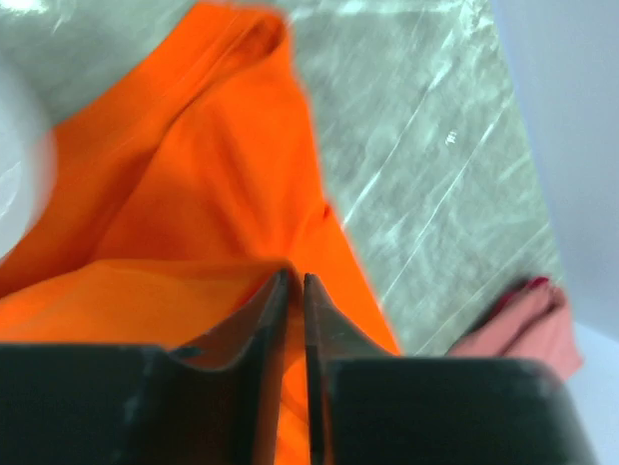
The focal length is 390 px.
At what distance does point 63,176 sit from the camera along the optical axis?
205mm

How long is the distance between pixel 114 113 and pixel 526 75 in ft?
1.185

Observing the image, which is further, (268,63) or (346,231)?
(346,231)

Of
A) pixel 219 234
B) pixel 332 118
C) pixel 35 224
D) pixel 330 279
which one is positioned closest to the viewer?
pixel 35 224

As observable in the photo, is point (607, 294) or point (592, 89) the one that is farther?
point (607, 294)

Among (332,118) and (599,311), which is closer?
(332,118)

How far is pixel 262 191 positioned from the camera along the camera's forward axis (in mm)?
253

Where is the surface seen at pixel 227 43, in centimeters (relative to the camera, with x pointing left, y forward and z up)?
(4.7, 22.4, 10.9)

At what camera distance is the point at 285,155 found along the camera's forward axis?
0.257 metres

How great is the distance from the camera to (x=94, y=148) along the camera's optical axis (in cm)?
20.7

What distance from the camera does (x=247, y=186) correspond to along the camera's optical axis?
0.817ft

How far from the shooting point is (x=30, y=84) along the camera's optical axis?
18.9 centimetres

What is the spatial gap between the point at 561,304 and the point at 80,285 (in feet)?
1.738

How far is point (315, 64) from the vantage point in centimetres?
26.6

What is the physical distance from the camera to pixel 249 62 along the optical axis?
0.757ft

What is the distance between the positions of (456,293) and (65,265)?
418 mm

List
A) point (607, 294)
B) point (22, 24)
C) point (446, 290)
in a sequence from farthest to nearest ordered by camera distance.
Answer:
point (607, 294), point (446, 290), point (22, 24)

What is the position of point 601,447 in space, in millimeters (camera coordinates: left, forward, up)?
(-499, 658, -367)

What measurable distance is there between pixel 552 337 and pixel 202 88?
0.520m

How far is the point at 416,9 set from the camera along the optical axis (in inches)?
11.55

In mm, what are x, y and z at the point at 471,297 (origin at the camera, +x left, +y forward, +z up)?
(-212, 507, -85)

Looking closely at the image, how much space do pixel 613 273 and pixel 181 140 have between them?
0.604 meters

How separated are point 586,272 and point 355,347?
665 mm
